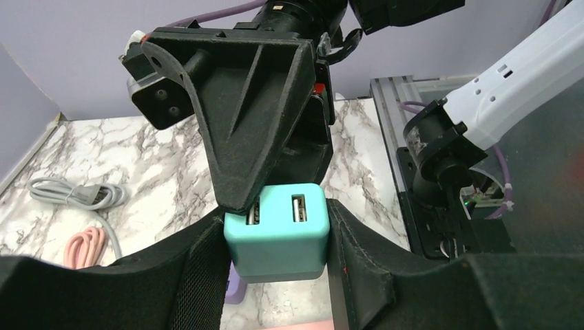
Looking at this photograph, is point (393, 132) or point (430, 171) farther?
point (393, 132)

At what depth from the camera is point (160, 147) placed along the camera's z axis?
59.0 centimetres

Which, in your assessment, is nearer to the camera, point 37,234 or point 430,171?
point 430,171

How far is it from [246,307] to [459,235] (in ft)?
0.946

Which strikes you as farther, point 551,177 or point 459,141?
point 551,177

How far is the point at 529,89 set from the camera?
0.285 meters

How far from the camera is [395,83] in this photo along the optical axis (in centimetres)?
64.0

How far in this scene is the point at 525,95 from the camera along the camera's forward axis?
0.947ft

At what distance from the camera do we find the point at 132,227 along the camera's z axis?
1.541ft

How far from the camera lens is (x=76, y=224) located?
0.486 m

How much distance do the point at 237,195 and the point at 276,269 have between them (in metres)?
0.036

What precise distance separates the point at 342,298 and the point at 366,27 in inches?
7.37

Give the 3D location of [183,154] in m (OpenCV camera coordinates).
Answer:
(-0.212, -0.028, 0.569)

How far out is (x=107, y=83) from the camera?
665 millimetres

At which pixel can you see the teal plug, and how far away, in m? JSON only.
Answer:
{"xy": [275, 231], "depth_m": 0.110}

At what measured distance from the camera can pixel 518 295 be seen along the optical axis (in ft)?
0.104

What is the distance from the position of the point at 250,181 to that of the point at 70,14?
26.09 inches

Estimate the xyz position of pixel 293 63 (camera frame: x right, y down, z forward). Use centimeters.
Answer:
(-0.1, -4.5, 12.9)
